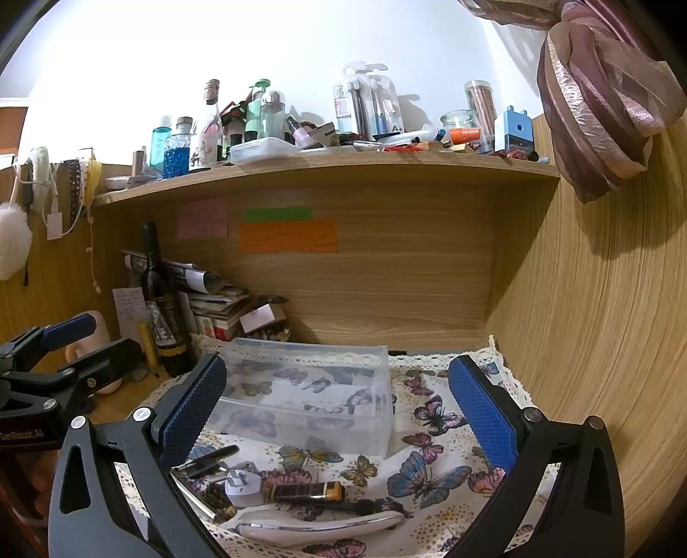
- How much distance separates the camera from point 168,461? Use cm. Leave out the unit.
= 5.3
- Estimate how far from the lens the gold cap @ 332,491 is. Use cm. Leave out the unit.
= 19.8
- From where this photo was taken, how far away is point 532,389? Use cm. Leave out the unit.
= 28.1
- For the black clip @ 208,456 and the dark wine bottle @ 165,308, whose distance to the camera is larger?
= dark wine bottle
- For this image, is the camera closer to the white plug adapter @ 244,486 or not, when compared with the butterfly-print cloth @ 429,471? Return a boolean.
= True
